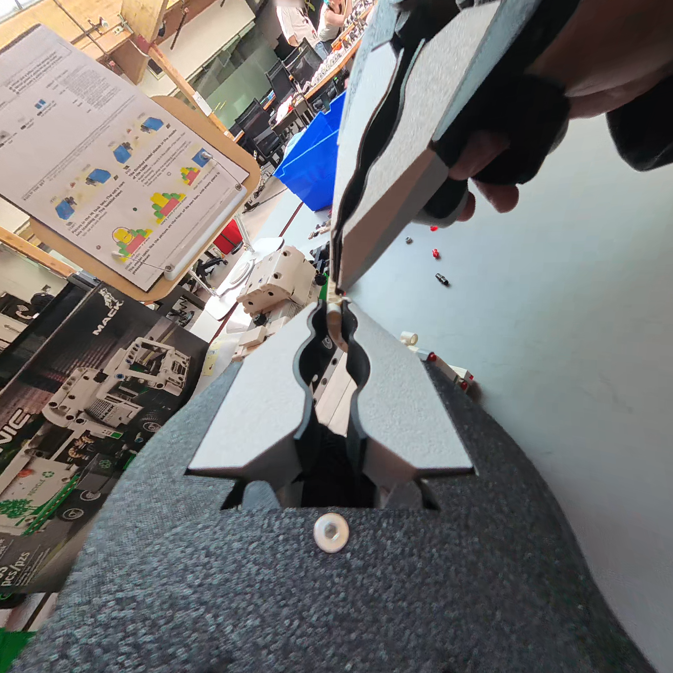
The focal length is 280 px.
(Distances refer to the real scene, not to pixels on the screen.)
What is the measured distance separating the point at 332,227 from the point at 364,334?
0.184ft

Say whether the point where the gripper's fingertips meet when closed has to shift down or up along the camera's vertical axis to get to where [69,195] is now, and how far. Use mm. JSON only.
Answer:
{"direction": "up", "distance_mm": 216}

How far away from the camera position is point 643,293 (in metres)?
0.166

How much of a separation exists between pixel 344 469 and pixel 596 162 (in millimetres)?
319

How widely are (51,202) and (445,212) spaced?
62.4cm

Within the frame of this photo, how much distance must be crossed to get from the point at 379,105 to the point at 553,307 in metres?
0.169

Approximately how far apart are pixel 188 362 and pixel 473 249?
17.27 inches

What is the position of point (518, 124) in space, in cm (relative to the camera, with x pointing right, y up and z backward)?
(6.6, 7.6, -10.2)

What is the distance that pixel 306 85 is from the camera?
2.945 metres

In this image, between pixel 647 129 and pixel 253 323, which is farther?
pixel 253 323

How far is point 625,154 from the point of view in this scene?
14.6 cm

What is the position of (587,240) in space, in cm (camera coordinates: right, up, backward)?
(18.2, 6.9, -20.4)

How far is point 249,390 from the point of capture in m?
0.084

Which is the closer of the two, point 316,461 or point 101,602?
point 101,602

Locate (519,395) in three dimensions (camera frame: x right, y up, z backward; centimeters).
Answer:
(11.5, -3.7, -17.7)

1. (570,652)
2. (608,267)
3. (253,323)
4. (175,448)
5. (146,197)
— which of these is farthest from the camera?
(146,197)

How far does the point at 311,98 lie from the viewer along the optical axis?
113.17 inches

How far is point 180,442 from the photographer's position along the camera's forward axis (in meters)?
0.069

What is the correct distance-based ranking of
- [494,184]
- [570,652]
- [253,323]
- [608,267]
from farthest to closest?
[253,323], [608,267], [494,184], [570,652]

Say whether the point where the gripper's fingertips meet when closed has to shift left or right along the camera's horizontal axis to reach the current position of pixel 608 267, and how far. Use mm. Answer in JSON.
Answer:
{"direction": "right", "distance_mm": 179}

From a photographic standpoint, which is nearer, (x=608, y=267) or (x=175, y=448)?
(x=175, y=448)

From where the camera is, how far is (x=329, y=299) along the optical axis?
139mm

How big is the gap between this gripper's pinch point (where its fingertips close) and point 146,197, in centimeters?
51.8

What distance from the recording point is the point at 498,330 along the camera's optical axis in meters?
0.208

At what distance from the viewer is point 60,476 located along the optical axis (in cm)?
34.8

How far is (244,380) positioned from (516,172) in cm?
13.2

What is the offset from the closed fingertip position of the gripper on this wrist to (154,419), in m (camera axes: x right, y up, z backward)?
(-0.273, -0.139, -0.272)
